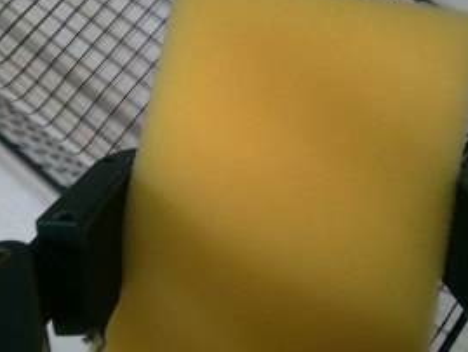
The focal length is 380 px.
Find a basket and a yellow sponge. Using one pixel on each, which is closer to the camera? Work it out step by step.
Basket: at (2, 39), depth ≈ 23.8 cm
Yellow sponge: at (289, 176), depth ≈ 7.8 cm
Depths: 7.8 < 23.8
Closer to the camera: yellow sponge
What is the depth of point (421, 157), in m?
0.077
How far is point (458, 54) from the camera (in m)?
0.077
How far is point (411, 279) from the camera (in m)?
0.077
